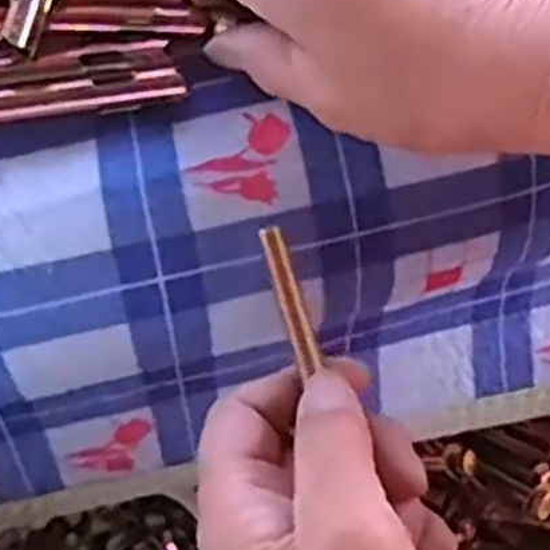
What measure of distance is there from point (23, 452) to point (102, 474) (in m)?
0.034

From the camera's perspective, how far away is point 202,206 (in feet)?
1.010

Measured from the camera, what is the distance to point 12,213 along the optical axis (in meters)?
0.308

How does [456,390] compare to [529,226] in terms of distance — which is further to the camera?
[456,390]

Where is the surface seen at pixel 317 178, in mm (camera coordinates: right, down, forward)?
(14, -31, 313)

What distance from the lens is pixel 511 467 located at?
0.637m

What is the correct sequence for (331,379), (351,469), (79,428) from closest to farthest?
(351,469), (331,379), (79,428)

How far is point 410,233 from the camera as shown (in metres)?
0.322

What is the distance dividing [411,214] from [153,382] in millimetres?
113

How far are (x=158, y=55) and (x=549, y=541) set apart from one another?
0.438 meters

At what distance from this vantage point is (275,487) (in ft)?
0.906

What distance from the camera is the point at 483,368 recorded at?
1.296 ft

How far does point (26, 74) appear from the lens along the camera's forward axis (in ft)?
1.047

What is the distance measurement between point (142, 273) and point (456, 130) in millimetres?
108

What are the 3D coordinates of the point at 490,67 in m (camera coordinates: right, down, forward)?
(0.059, -0.057, 0.261)

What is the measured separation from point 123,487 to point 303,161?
0.165 metres

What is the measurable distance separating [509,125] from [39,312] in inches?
6.04

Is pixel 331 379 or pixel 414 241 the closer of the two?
pixel 331 379

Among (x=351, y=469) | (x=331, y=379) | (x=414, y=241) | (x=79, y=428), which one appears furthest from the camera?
(x=79, y=428)

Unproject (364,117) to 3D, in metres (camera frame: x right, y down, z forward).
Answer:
(0.026, -0.046, 0.281)

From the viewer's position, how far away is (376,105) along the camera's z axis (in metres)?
0.275

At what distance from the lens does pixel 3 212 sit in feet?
1.011
